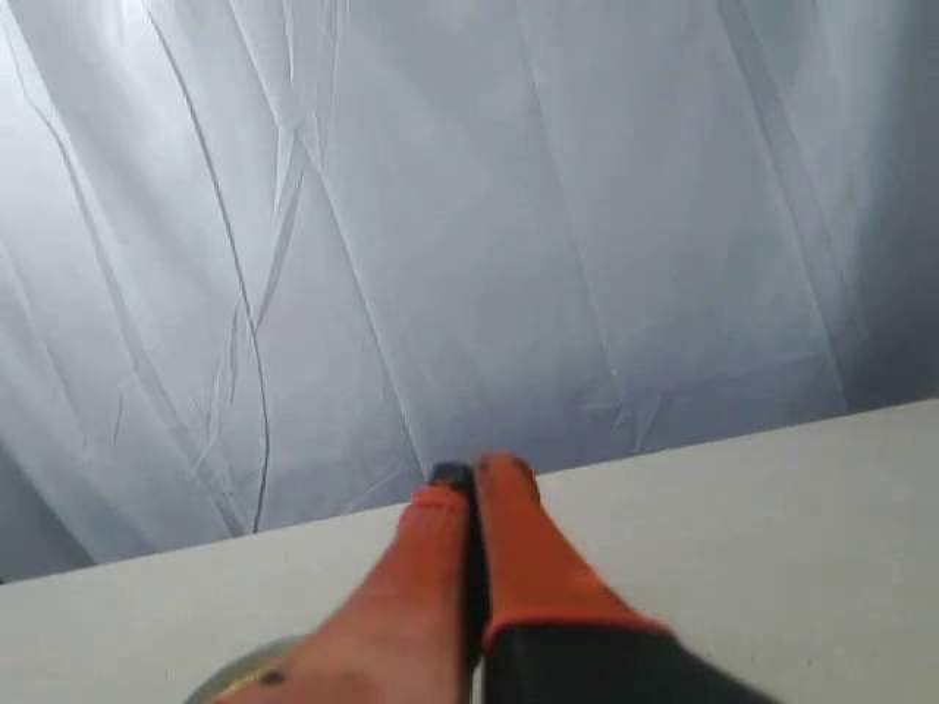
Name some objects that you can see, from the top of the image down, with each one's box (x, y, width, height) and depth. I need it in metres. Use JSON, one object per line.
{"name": "white curtain", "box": [0, 0, 939, 581], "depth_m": 0.821}
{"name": "green bowl", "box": [185, 637, 116, 67], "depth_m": 0.461}

